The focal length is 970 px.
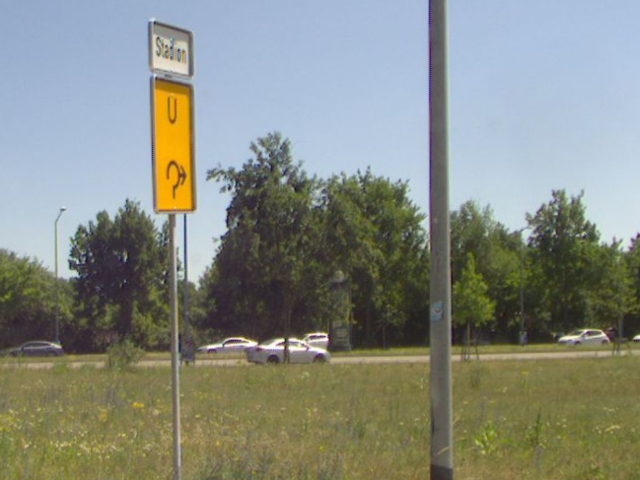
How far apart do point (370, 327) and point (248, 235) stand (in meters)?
35.9

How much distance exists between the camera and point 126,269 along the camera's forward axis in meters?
67.6

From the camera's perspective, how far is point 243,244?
148 feet

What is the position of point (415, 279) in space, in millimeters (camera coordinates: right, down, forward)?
(7040, 3026, 78438)

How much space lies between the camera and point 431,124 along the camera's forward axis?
22.1 feet

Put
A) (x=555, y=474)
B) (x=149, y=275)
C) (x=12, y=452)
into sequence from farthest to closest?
(x=149, y=275), (x=555, y=474), (x=12, y=452)

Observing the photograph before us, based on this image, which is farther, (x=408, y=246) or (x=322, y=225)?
(x=408, y=246)

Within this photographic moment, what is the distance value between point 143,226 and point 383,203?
1844 centimetres

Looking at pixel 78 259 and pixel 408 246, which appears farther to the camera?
pixel 408 246

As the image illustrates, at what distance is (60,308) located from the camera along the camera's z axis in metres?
71.6

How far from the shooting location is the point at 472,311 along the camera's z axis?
5110 centimetres

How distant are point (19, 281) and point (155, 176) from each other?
198 feet

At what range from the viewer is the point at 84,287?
6942 cm

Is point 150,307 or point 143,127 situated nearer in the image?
point 143,127

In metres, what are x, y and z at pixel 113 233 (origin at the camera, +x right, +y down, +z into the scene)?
(-14.39, -0.62, 67.10)

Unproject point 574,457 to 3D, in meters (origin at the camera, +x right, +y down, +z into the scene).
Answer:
(2.67, 2.27, 11.02)

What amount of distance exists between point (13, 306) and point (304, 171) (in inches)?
1126

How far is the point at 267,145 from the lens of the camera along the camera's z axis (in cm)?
4707

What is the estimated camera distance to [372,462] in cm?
995

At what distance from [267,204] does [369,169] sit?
33255 mm

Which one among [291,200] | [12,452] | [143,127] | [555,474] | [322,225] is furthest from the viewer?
[322,225]

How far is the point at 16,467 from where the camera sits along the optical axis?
871 centimetres

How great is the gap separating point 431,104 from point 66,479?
14.0ft
